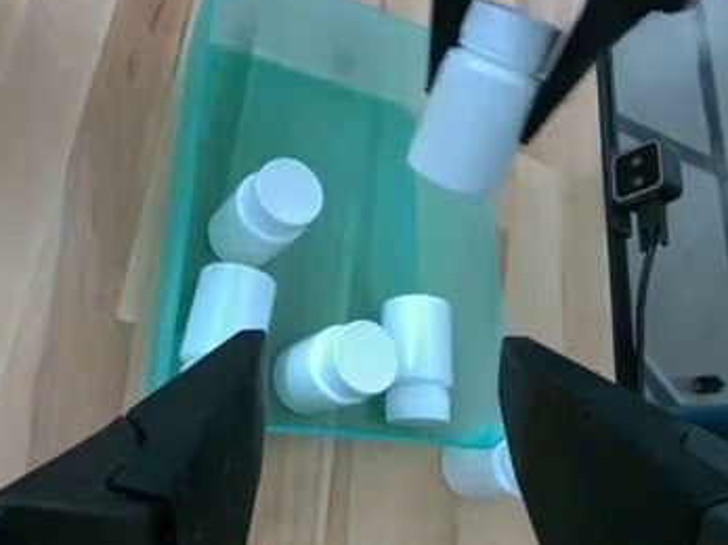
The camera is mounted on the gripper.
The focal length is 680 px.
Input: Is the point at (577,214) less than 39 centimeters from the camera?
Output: No
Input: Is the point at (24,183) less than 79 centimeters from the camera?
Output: Yes
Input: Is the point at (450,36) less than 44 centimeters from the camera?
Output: Yes
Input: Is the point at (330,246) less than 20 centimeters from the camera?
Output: No
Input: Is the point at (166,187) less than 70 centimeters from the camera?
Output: Yes
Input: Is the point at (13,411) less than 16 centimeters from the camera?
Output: No
